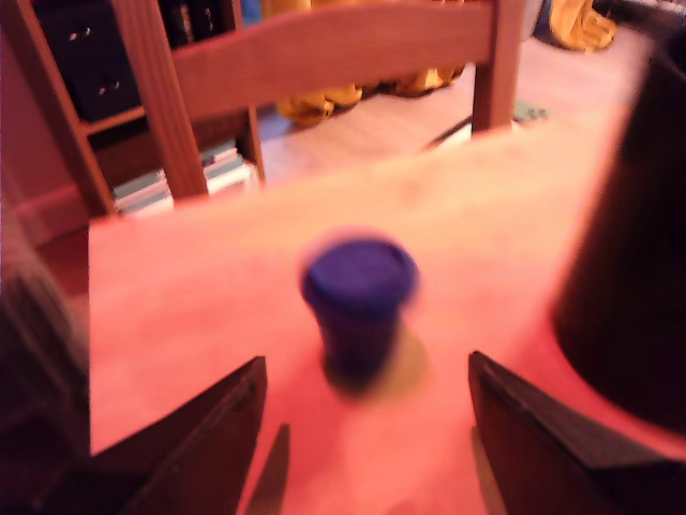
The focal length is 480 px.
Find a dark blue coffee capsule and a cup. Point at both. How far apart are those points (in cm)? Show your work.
Dark blue coffee capsule: at (358, 303), depth ≈ 13.4 cm
Cup: at (634, 269), depth ≈ 13.2 cm
Gap across the image ≈ 7.5 cm
Depth gap = 13.4 − 13.2 = 0.2 cm
Distance = √(gap across the image² + depth gap²) = √(7.5² + 0.2²) = 7.5 cm
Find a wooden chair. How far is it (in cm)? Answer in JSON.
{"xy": [312, 54], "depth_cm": 38.3}
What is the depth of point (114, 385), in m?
0.165
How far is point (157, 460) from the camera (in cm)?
7.8
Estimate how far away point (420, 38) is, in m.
0.411
